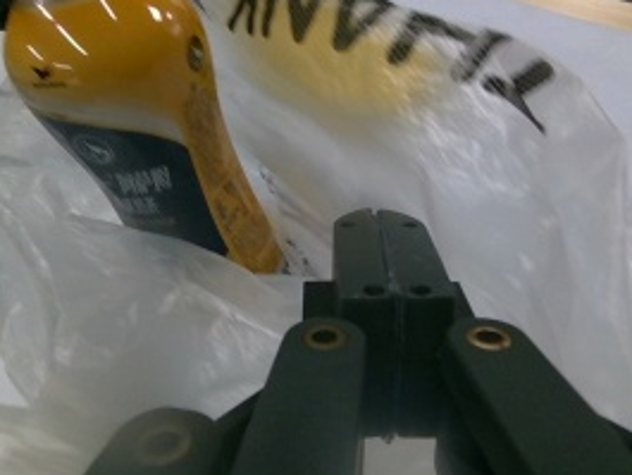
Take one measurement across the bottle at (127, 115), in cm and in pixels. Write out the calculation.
Real size ≈ 4.7 cm
Edge pixels: (59, 139), (212, 86)
Size in pixels = √((212 − 59)² + (139 − 86)²) = 162 px
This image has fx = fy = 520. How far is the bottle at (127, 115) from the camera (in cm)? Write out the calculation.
Depth = focal length × real size / size in pixels = 520 × 4.7 / 162 = 15.1 cm
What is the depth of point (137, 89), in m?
0.14
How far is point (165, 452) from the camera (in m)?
0.06
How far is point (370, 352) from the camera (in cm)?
7.9
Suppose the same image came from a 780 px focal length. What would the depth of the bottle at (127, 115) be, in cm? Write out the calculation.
Depth = focal length × real size / size in pixels = 780 × 4.7 / 162 = 22.6 cm
